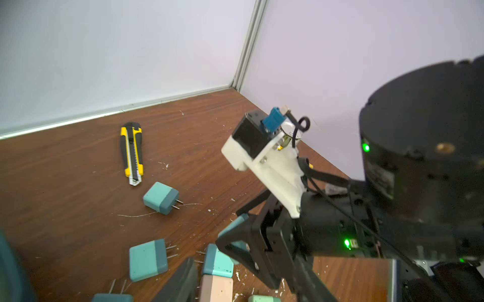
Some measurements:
Query: In the camera view, is neither 'the gripper is left of the teal plug at (x=160, y=197)' nor 'the teal plug at (x=160, y=197) is right of the gripper' false?
[A] yes
[B] no
Result: [B] no
Query: Which side edge, left or right, could the utility knife at (x=131, y=153) reach with the shorter sideways trip?
[A] left
[B] right
Result: [A] left
